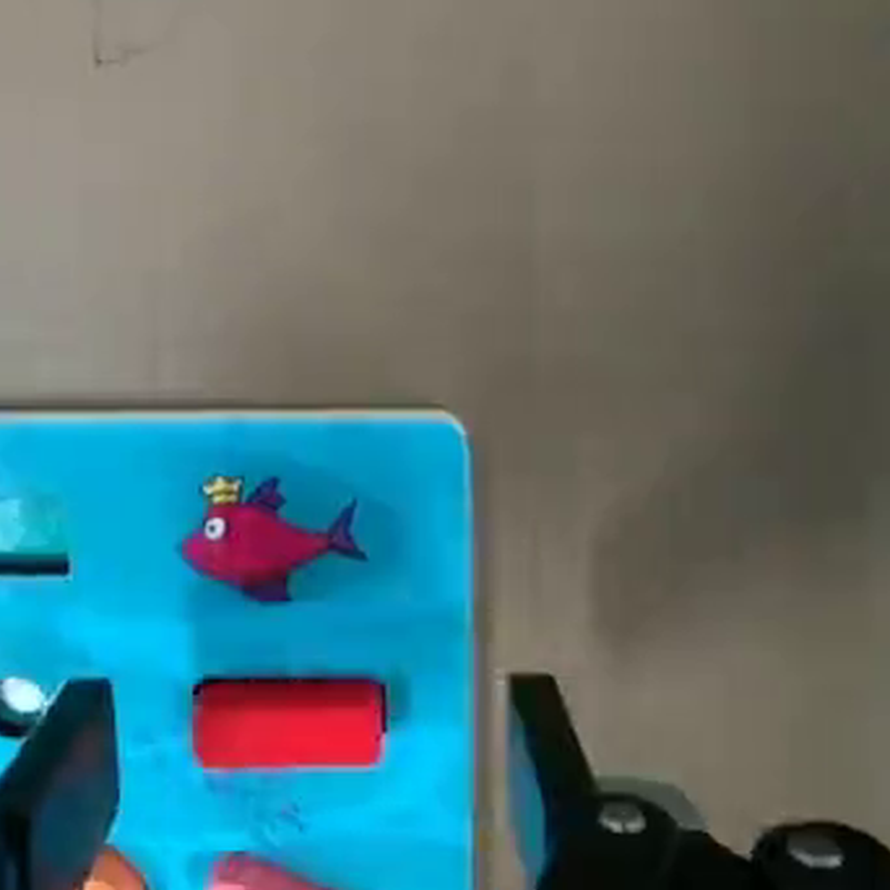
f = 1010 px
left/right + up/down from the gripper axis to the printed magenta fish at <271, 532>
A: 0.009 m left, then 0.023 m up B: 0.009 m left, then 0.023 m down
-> A
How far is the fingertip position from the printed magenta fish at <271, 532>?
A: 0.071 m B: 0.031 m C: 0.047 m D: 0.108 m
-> B
